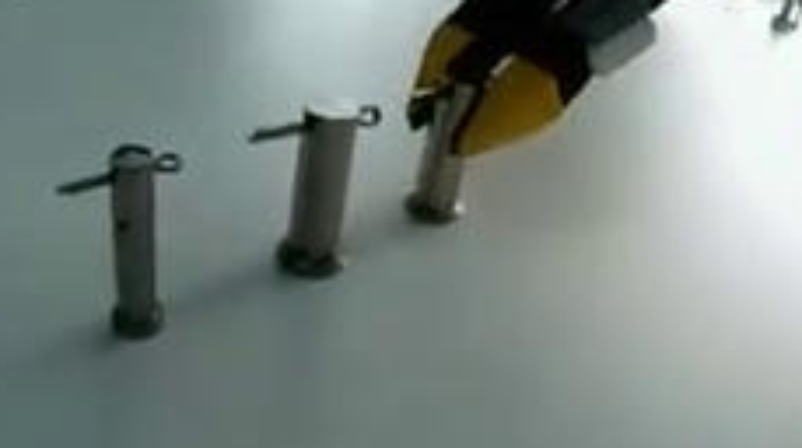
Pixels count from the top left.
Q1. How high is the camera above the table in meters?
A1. 0.175 meters.

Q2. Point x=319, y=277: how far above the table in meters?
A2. 0.000 meters.

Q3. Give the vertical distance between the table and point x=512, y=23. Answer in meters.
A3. 0.084 meters.

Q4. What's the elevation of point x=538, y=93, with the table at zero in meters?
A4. 0.069 meters.

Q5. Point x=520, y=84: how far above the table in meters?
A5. 0.070 meters.

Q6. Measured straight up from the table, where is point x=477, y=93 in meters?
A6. 0.060 meters.

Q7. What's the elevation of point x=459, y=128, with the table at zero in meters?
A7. 0.047 meters.

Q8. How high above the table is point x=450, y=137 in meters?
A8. 0.040 meters.

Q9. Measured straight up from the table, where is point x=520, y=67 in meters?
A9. 0.075 meters.

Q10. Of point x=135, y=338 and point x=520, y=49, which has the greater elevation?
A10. Point x=520, y=49.

